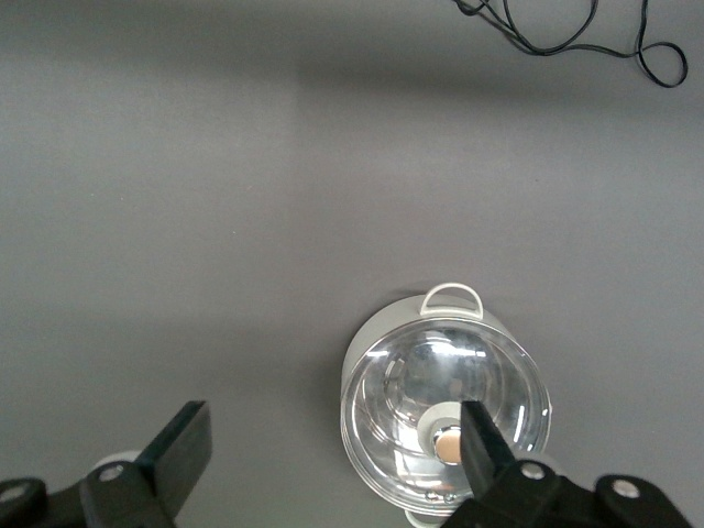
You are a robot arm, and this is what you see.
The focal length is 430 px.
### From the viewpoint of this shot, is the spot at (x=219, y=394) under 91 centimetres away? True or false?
true

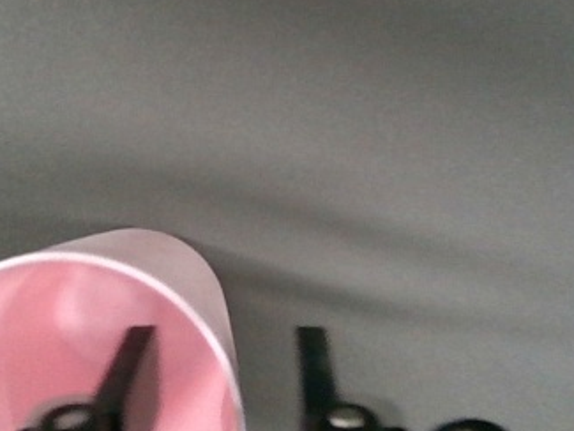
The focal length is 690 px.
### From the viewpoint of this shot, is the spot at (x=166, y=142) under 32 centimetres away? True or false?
true

